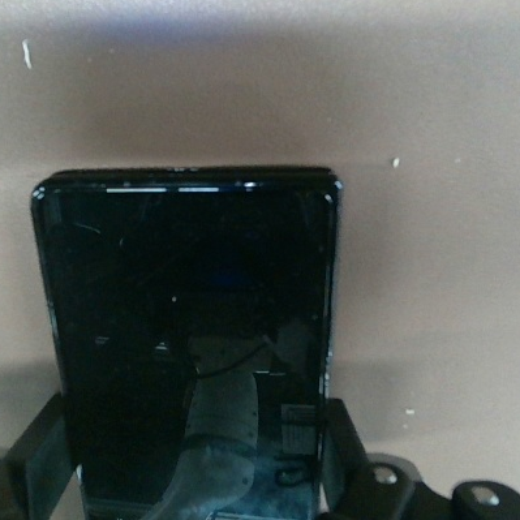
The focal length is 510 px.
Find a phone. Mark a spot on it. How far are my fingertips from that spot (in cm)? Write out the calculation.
Where the fingertips would meet: pixel (202, 417), depth ≈ 16.4 cm
Phone: pixel (189, 276), depth ≈ 11.6 cm
Forward = object depth - fingertip depth = 11.6 - 16.4 = -4.8 cm
Right of the fingertips ≈ 0.0 cm
Down from the fingertips ≈ -5.0 cm
Total distance = sqrt(forward^2 + right^2 + down^2) = sqrt((-4.8)^2 + 0.0^2 + (-5.0)^2) = 6.9 cm
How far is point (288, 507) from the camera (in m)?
0.136
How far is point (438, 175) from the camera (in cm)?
12.6
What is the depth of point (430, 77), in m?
0.117
